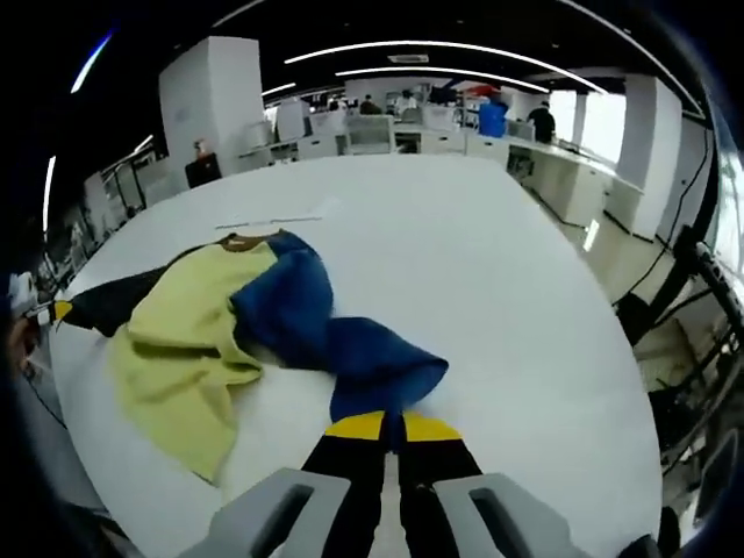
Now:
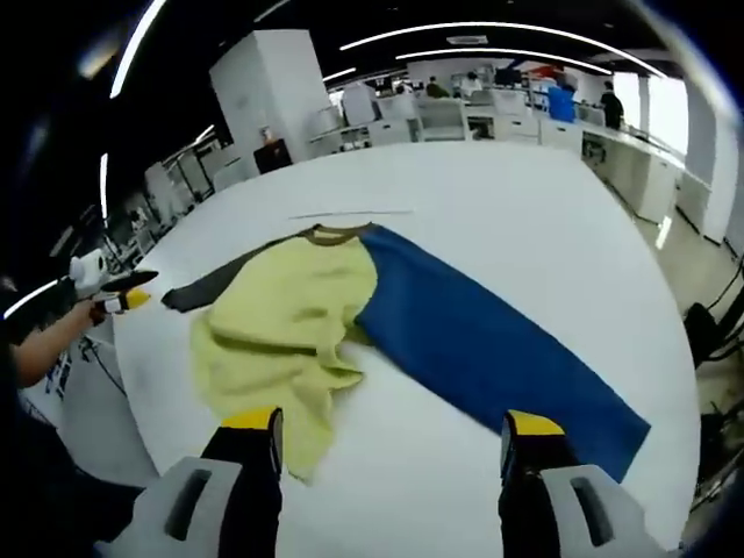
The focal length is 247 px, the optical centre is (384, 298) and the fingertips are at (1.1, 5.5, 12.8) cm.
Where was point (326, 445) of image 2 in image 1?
[230, 444]
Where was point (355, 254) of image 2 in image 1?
[261, 258]
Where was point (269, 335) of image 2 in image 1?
[177, 338]
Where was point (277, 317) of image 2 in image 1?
[186, 321]
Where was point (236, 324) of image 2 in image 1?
[149, 328]
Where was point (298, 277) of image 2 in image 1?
[208, 281]
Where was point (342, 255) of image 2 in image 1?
[250, 259]
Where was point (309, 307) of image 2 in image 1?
[215, 309]
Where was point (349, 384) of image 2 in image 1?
[248, 379]
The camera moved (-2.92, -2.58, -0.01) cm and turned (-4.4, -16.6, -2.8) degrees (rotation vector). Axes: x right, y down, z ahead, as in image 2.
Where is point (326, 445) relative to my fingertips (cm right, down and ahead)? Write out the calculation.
Same point in image 1: (230, 444)
Lens distortion: too large to triangulate
Depth by eye ~ 17.2 cm
Right of the camera ~ -4.8 cm
Down from the camera ~ 12.0 cm
From the fingertips = (right, down, depth) - fingertips = (-4.8, 12.0, 17.2) - (1.1, 5.5, 12.8) = (-5.9, 6.5, 4.4) cm
Between the fingers? no
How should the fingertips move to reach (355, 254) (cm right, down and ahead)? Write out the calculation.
Same point in image 1: (261, 258)
Lens distortion: too large to triangulate
Depth by eye ~ 33.9 cm
Right of the camera ~ -4.1 cm
Down from the camera ~ -6.2 cm
From the fingertips = (right, down, depth) - fingertips = (-4.1, -6.2, 33.9) - (1.1, 5.5, 12.8) = (-5.2, -11.7, 21.1) cm
Between the fingers? no
